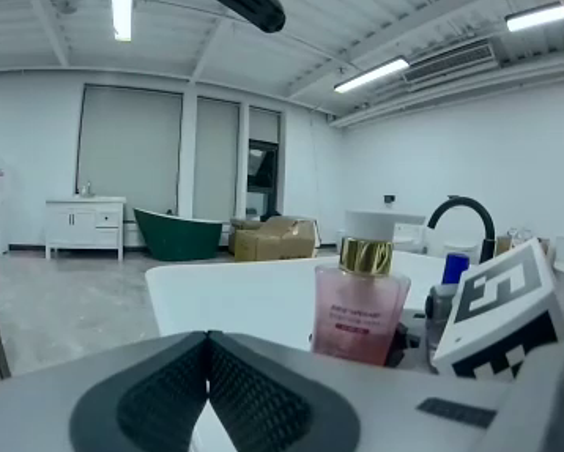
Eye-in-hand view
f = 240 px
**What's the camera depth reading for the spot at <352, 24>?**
about 2.28m

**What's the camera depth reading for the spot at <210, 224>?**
about 2.99m

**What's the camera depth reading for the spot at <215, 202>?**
about 3.68m

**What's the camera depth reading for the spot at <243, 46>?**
about 2.61m

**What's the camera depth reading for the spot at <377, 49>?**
about 2.46m

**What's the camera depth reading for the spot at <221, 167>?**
about 3.69m

